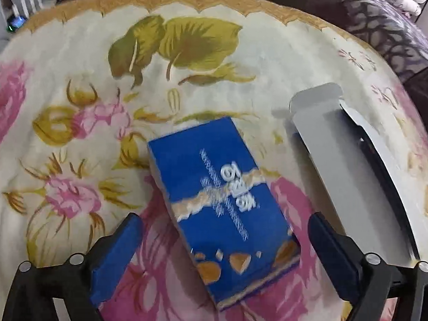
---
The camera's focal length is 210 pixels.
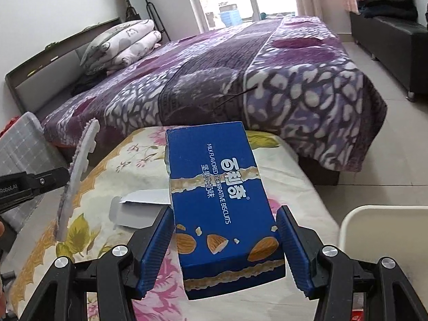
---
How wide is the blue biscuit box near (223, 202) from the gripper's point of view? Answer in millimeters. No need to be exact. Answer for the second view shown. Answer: About 53 mm across.
